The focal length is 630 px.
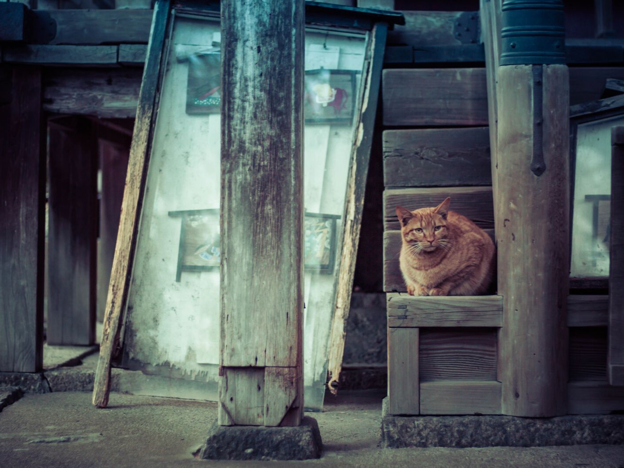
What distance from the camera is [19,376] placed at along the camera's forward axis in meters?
4.58

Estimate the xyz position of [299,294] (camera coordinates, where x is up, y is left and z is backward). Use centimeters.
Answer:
(-27, 6, -283)

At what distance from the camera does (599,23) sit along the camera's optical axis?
4.37 m

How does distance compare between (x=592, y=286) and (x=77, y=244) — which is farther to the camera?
(x=77, y=244)

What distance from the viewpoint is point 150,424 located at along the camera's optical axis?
3.66 m

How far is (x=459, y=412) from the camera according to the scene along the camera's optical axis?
304cm

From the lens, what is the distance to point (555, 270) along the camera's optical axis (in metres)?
2.93

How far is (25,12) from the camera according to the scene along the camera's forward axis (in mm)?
4428

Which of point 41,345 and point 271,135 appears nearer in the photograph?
point 271,135

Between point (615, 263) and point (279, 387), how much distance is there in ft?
5.09

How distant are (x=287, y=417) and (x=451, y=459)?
76cm

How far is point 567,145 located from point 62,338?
4613 millimetres

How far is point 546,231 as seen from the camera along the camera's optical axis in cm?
293

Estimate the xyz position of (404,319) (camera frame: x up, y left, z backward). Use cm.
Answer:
(-41, -44, -305)

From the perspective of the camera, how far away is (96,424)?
12.1ft

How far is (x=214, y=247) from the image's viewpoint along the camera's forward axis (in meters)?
4.14

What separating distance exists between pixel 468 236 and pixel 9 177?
3.29 meters

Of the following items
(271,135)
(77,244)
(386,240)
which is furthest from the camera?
(77,244)

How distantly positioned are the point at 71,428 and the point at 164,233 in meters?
1.30

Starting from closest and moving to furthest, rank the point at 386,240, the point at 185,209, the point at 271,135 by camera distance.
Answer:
1. the point at 271,135
2. the point at 386,240
3. the point at 185,209

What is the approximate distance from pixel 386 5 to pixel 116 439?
3243 mm

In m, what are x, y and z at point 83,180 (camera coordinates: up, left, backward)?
(0.49, 2.08, -5.79)

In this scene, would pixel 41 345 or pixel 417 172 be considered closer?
pixel 417 172
